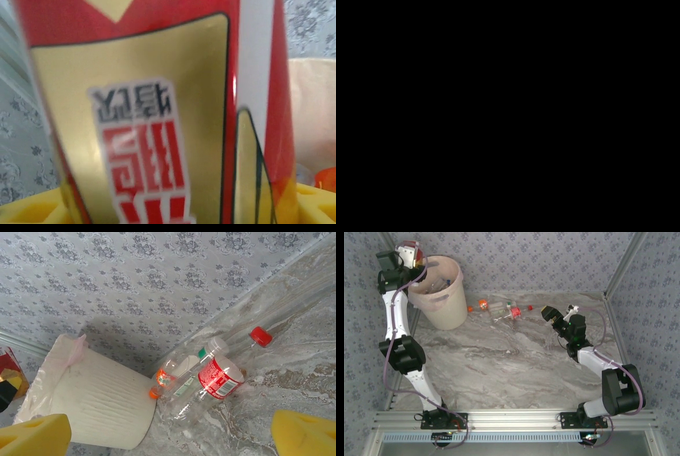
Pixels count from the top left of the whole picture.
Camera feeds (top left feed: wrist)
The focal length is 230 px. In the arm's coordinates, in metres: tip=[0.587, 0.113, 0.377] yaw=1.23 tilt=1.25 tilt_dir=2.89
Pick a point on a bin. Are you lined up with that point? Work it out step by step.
Bin: at (329, 112)
Where the gripper would land if lowered vertically: (191, 192)
Offset right in the image ~ 0.110 m
Offset up in the image ~ 0.106 m
Image right, in the arm's axes = (cos(yaw), sin(yaw)) = (cos(1.23), sin(1.23)) = (0.334, 0.942)
Image up, in the arm's axes = (-sin(yaw), cos(yaw)) = (-0.942, 0.334)
Move = offset right * image right + offset up * image up = 0.110 * (0.334, 0.942) + 0.106 * (-0.942, 0.334) = (-0.063, 0.139) m
New position = tip + move = (0.587, 0.113) + (-0.063, 0.139) = (0.524, 0.252) m
Distance to move = sqrt((-0.063)**2 + 0.139**2) = 0.153 m
Lined up (within 0.02 m)? 0.153 >= 0.02, so no
